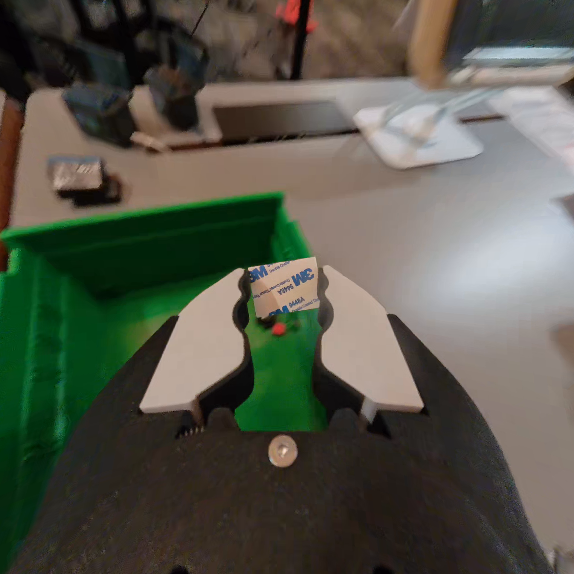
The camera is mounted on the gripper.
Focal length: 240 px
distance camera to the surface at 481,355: 29.4 centimetres.
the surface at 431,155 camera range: 45.2 centimetres.
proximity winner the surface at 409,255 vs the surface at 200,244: The surface at 200,244.
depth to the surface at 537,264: 37.2 centimetres.
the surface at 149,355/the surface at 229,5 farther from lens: The surface at 229,5.
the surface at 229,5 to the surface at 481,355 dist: 358.0 centimetres.
